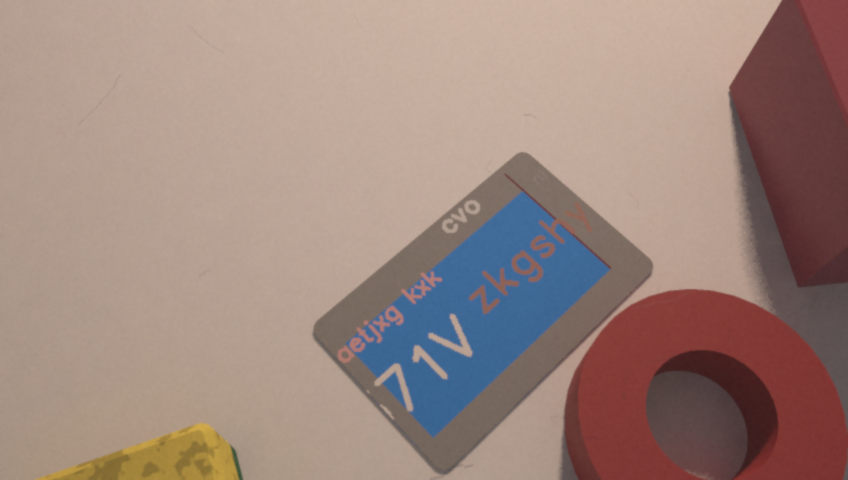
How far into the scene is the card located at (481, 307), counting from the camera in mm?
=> Around 219 mm.
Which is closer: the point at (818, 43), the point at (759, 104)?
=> The point at (818, 43).
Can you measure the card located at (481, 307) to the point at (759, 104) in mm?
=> Around 105 mm.
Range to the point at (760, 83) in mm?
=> Around 233 mm.
